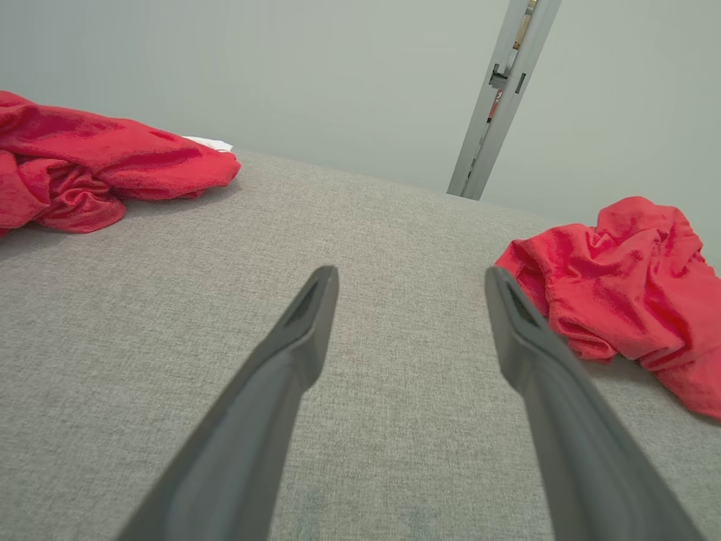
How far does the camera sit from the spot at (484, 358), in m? Approx. 0.231 m
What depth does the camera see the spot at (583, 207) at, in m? Approx. 0.745 m
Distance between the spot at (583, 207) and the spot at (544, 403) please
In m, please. Approx. 0.833 m
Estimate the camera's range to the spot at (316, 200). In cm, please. Approx. 35.7 cm
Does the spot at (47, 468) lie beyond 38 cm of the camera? No
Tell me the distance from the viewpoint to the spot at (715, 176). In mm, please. Approx. 678 mm
